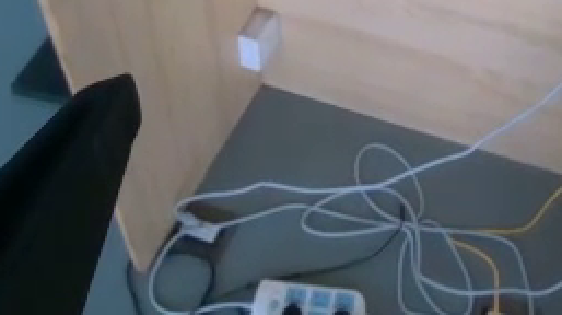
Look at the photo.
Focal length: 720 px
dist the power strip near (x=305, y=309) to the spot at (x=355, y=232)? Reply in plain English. Straight-line distance, the power strip near (x=305, y=309) to the spot at (x=355, y=232): 0.17 m.
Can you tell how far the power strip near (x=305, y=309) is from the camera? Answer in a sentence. The distance between the lens and the power strip near (x=305, y=309) is 1.13 m.
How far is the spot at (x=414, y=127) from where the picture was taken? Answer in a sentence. The spot at (x=414, y=127) lies at roughly 1.34 m from the camera.
